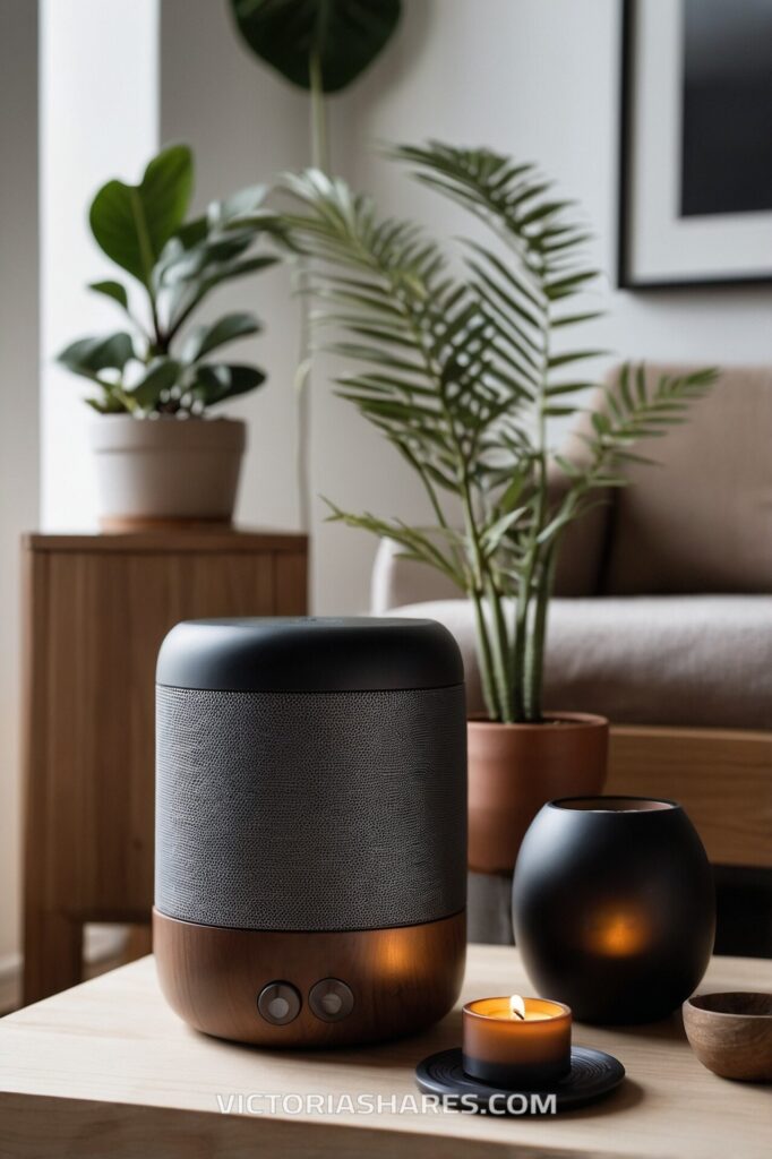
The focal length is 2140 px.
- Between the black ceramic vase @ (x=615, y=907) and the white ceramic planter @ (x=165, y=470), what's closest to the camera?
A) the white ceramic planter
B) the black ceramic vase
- B
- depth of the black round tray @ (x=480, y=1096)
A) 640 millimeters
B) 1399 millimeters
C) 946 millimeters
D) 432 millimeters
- C
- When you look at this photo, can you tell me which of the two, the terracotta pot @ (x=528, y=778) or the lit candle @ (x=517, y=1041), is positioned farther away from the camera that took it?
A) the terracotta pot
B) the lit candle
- A
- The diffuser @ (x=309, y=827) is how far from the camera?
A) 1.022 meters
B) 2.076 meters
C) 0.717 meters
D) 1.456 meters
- A
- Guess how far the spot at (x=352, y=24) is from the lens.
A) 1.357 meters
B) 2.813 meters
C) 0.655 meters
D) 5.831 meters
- B
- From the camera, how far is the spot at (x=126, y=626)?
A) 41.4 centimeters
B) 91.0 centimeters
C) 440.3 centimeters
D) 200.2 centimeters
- D
